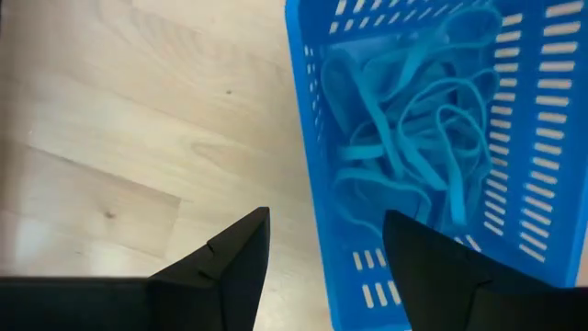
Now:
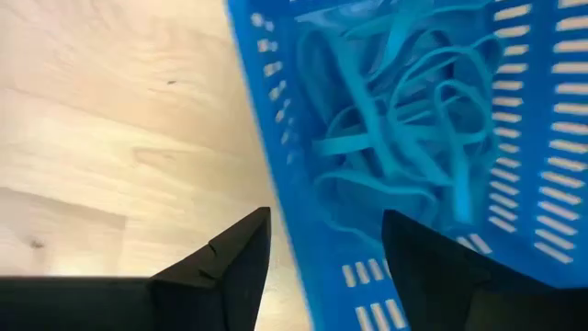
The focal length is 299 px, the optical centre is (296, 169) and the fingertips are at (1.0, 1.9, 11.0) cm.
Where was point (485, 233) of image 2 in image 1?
[478, 234]
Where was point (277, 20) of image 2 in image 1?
[318, 47]
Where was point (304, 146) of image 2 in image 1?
[328, 148]
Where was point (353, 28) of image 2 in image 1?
[375, 56]
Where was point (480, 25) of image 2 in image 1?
[480, 60]
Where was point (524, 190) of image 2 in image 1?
[510, 199]
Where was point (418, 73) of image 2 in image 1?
[425, 96]
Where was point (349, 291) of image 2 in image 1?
[358, 273]
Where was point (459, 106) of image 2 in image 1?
[460, 125]
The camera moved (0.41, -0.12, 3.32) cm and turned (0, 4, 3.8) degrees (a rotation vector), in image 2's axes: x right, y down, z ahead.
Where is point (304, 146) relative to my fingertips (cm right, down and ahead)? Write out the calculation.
In image 1: (328, 148)
Lens distortion: small
Without the rotation = (328, 148) rotated by (0, -4, -3.8) degrees = (306, 147)
Shift in x = 306 - 304 = 2 px, too small to triangulate
Estimated depth ~ 13.4 cm
Right of the camera = (x - centre x) * depth / focal length = (304 - 296) * 13.4 / 299 = 0.4 cm
Down from the camera = (y - centre y) * depth / focal length = (146 - 169) * 13.4 / 299 = -1.0 cm
From the fingertips = (right, down, depth) - fingertips = (0.4, -1.0, 13.4) - (1.0, 1.9, 11.0) = (-0.6, -2.9, 2.4) cm
Between the fingers? no
